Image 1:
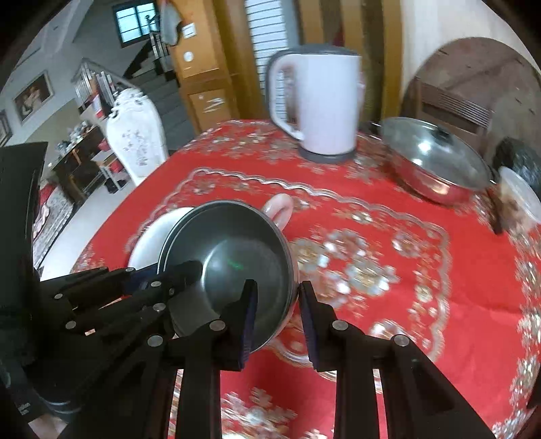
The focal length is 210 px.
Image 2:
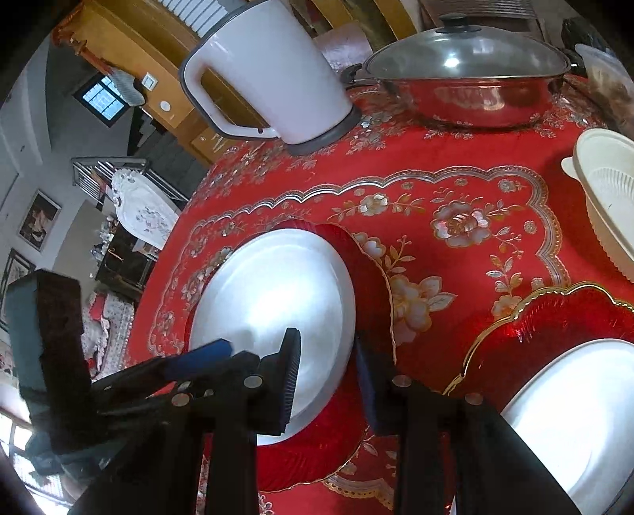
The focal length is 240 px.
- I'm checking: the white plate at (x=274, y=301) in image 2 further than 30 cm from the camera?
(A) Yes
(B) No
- (B)
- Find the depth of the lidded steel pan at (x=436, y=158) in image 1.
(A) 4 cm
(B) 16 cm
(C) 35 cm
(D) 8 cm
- (C)
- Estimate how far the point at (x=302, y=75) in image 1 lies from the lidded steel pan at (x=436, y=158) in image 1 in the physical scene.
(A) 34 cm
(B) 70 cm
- (A)
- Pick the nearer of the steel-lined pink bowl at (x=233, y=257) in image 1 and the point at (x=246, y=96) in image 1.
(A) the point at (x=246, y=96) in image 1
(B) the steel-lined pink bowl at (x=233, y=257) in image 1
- (B)
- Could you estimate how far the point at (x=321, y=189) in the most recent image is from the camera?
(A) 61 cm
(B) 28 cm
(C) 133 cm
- (B)
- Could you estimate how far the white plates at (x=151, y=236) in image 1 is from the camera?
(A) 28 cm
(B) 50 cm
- (A)
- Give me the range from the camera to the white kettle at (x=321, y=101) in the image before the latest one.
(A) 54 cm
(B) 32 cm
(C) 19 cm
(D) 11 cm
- (B)
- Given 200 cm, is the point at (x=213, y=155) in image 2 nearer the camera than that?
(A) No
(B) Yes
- (B)
